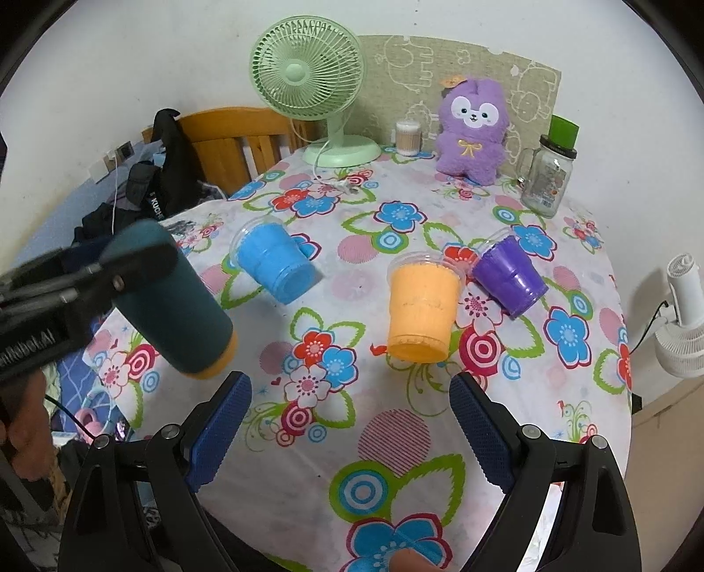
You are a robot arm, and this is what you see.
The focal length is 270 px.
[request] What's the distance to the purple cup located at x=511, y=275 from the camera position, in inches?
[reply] The purple cup located at x=511, y=275 sits about 9.4 inches away.
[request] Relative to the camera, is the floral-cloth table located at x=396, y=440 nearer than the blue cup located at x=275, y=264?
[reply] yep
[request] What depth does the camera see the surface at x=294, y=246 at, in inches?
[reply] 10.7 inches or so.
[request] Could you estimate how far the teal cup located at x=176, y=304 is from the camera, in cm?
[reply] Roughly 12.3 centimetres from the viewpoint.
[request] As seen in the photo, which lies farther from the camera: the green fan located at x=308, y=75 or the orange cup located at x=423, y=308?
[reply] The green fan is the farther one.
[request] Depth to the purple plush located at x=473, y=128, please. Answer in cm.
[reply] Depth: 38.1 centimetres.
